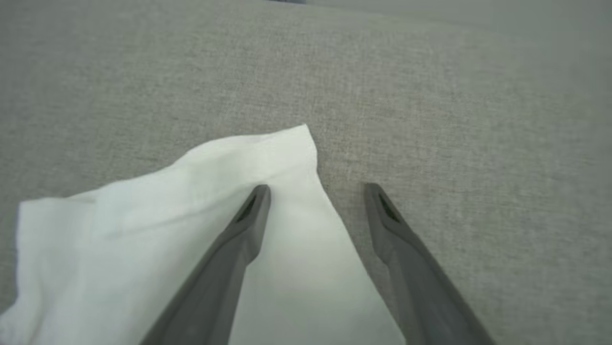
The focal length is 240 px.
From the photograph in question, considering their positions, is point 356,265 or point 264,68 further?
point 264,68

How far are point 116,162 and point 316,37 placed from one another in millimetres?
136

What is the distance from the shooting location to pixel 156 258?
10.0 cm

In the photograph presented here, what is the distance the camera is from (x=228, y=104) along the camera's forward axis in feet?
0.418

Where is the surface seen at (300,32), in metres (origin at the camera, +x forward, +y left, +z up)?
(0.153, 0.003, 0.090)

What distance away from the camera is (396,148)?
12.4cm

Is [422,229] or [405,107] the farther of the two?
[405,107]

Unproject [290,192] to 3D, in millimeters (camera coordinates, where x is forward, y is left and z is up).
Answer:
(111, 7, -10)

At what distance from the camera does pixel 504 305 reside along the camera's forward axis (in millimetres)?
106

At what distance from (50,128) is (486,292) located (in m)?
0.233

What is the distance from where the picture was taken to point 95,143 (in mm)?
118

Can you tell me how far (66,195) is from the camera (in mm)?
108

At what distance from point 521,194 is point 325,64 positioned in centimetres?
13.0

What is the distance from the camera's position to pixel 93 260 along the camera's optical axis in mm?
100

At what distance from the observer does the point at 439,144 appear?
12.7 cm

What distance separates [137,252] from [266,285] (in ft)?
0.192

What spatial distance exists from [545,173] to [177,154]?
0.653 ft

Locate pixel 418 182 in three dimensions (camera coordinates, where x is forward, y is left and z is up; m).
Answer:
(0.119, -0.057, -0.006)

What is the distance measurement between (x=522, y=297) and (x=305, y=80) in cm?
15.6

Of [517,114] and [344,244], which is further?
[517,114]

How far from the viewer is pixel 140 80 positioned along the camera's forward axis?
13.2 cm
